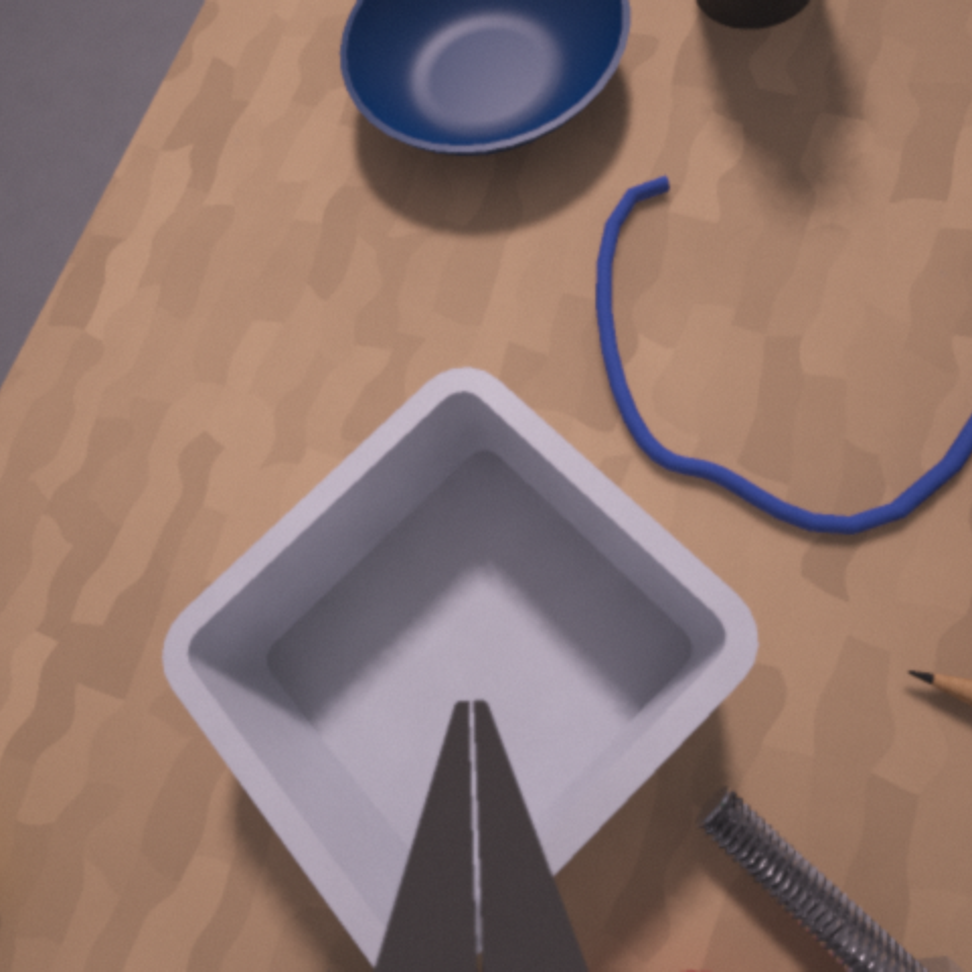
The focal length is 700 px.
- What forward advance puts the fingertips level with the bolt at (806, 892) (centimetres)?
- 1.3 cm
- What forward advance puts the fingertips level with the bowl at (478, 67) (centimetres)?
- 24.9 cm
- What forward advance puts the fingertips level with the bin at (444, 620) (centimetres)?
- 9.0 cm
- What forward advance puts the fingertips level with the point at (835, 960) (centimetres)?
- 1.1 cm
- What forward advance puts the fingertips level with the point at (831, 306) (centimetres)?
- 14.9 cm
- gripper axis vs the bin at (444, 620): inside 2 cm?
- no
